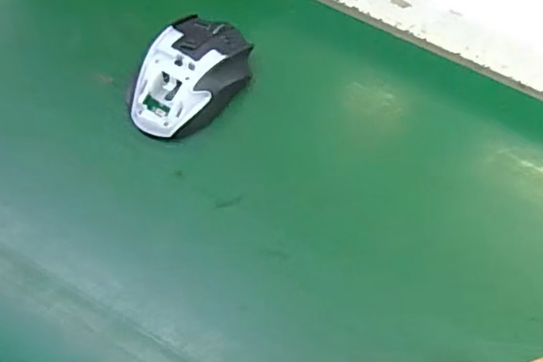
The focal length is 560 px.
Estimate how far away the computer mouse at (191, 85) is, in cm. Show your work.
Endpoints: (191, 14), (191, 134)
True size ≈ 9.5 cm
Apparent size = 134 - 14 = 120 px
Depth = focal length × true size / apparent size = 560 × 9.5 / 120 = 44.3 cm
